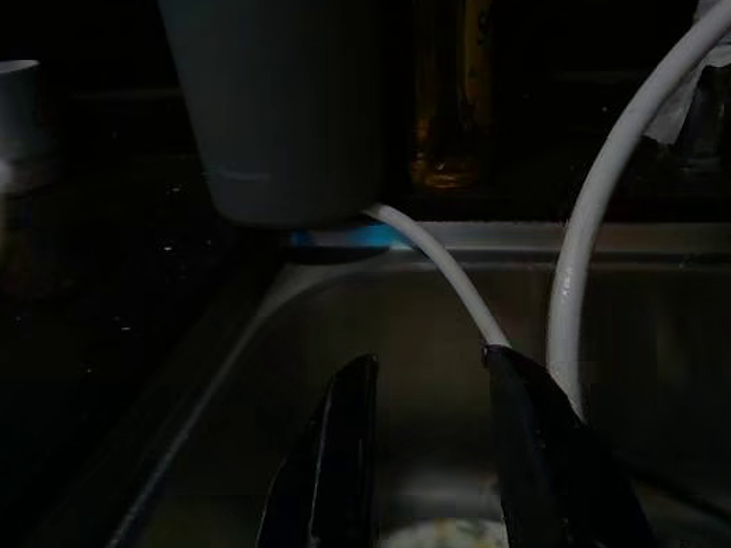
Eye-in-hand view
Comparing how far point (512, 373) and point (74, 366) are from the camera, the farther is point (74, 366).
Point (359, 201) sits 32.4 cm from the camera.
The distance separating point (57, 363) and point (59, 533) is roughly 7.0 cm.
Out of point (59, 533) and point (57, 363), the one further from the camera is point (57, 363).
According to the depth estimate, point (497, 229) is 32.7 cm from the camera.
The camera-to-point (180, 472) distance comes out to 21.7 cm.
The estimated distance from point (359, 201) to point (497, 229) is 8.2 cm.
